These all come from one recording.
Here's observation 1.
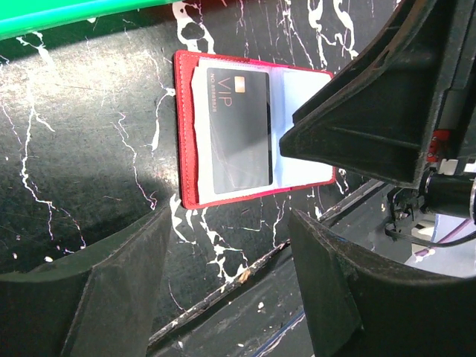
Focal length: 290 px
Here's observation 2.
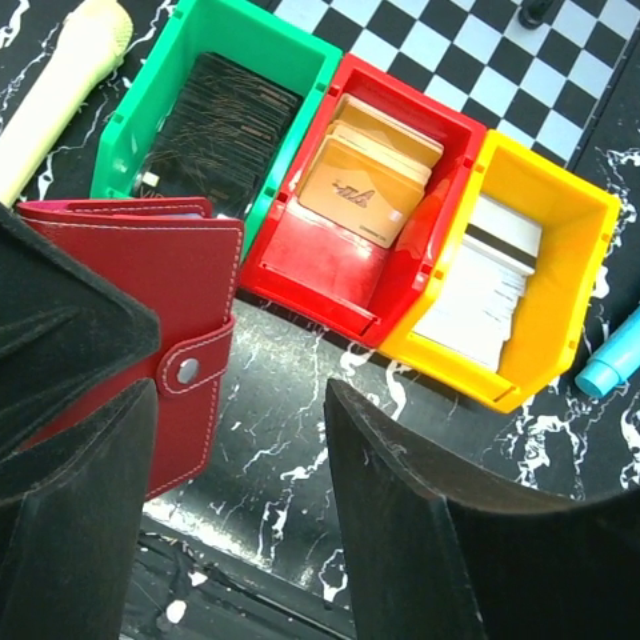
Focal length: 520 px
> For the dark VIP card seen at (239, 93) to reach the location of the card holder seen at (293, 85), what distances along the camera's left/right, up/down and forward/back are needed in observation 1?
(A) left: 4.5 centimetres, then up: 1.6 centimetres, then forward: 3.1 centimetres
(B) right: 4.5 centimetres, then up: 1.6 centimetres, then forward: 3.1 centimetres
B
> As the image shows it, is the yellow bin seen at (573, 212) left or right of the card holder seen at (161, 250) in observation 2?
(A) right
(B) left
A
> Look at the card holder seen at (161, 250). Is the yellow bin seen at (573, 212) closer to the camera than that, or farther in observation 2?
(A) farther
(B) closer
A
